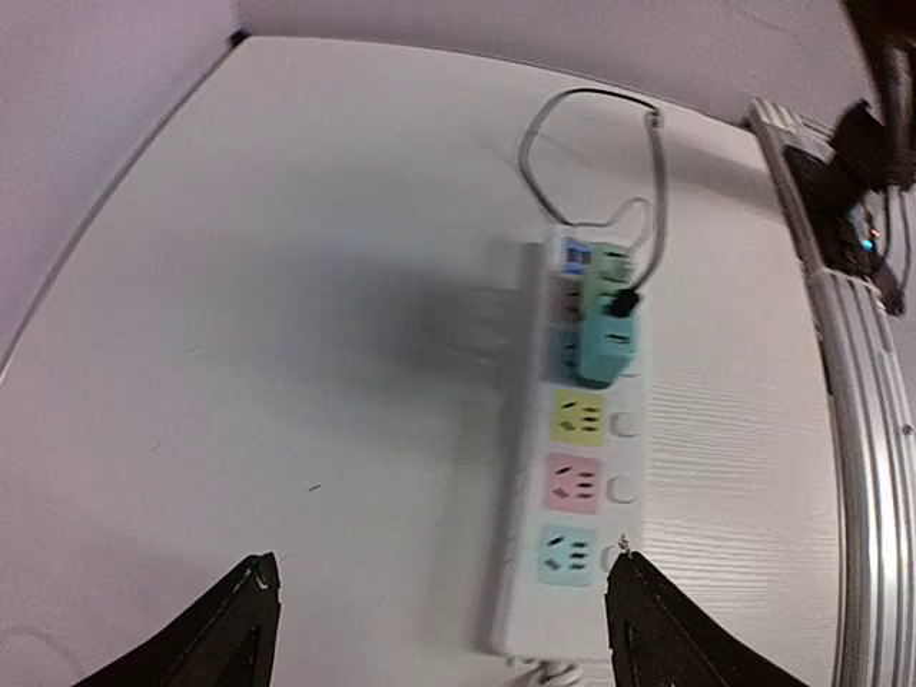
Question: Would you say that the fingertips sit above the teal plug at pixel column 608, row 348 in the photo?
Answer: nope

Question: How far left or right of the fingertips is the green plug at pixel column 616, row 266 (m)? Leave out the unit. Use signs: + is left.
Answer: -0.105

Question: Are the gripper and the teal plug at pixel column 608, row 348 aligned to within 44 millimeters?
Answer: nope

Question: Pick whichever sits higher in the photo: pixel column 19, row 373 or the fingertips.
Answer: pixel column 19, row 373

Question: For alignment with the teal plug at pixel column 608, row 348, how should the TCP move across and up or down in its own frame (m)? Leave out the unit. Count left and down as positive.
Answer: [-0.092, 0.032]

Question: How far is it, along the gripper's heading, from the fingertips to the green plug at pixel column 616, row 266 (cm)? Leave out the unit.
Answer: 21.4

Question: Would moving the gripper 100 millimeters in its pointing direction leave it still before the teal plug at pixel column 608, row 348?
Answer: yep

